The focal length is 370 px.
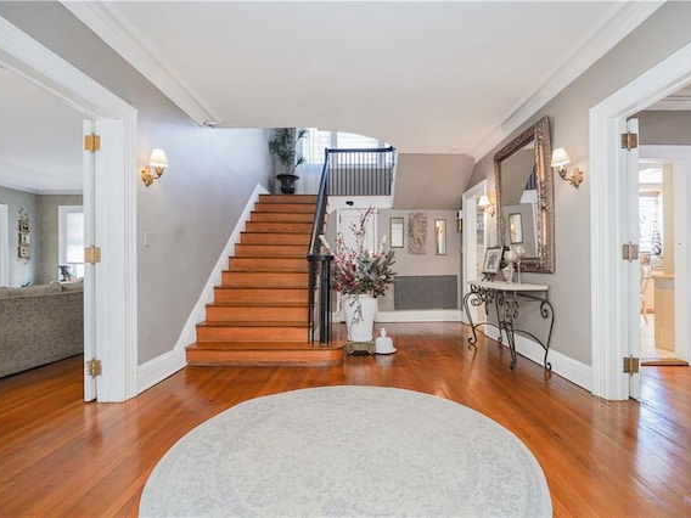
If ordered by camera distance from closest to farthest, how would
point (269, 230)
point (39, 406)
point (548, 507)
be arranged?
1. point (548, 507)
2. point (39, 406)
3. point (269, 230)

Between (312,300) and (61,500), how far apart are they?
243 cm

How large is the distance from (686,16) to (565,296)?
196cm

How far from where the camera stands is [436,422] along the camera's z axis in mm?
2134

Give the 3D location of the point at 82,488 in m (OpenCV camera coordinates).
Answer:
(-1.13, 0.99, 1.60)

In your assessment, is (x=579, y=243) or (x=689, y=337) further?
(x=689, y=337)

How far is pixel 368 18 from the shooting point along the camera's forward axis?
229 centimetres

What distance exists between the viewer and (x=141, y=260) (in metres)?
2.89

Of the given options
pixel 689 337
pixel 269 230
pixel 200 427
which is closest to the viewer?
pixel 200 427

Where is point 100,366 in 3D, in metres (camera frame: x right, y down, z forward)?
(-1.74, 0.77, 2.65)

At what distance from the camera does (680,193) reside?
11.3 ft

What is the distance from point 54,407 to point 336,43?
10.4 feet

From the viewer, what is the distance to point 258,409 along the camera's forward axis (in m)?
2.40

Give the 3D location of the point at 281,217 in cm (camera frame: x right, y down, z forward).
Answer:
(-102, -67, 590)

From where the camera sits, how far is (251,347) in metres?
3.59

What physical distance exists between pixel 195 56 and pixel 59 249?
6887 millimetres

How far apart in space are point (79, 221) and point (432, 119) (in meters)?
7.43

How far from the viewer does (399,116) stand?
3.89 meters

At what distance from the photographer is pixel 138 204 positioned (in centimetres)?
282

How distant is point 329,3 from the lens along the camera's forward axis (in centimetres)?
216

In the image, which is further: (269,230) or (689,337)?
(269,230)

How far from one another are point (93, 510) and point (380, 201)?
5555mm

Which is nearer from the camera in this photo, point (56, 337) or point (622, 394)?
point (622, 394)
